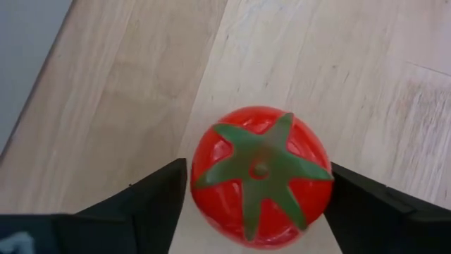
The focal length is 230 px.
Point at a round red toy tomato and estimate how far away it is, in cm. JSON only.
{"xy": [262, 180], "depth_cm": 7.5}
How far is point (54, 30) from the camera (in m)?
0.114
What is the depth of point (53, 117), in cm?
11.6
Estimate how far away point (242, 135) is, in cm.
7.9
